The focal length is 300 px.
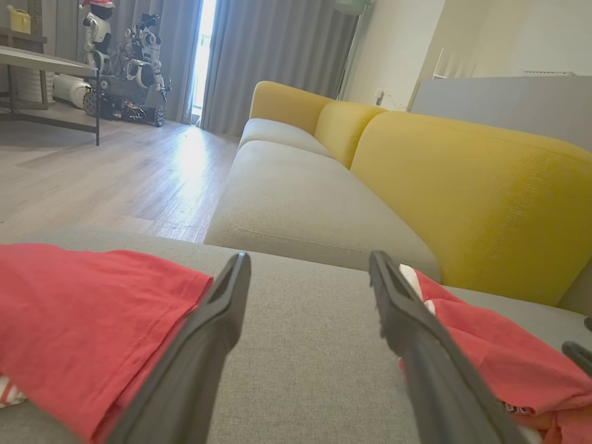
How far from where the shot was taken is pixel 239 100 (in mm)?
3522

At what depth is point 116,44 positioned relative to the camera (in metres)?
3.107

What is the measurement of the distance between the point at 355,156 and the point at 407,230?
87.2cm

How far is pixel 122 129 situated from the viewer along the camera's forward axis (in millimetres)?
2561

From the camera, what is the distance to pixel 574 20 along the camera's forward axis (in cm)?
114.3

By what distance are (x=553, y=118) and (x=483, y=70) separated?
926 mm

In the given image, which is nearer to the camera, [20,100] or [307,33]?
[20,100]

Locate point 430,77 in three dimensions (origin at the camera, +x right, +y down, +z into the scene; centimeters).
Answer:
(80.0, -86.0, 177.6)

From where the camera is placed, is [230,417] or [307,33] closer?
[230,417]

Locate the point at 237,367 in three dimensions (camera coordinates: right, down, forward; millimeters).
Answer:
(-51, 126, 255)

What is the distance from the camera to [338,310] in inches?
14.20

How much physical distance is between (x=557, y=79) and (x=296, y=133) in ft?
5.022

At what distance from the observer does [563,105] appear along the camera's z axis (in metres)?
0.871

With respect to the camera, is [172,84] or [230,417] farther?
[172,84]

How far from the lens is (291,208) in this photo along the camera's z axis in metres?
0.723

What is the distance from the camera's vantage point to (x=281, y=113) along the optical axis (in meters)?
2.821

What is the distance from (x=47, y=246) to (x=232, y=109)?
352.1 cm

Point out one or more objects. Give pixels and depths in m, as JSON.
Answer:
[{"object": "folded garment", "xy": [55, 314], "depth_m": 0.217}, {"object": "wooden floor", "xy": [36, 179], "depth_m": 1.327}, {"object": "table", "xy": [5, 58], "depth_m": 1.424}, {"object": "crumpled garment", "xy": [499, 351], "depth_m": 0.255}]
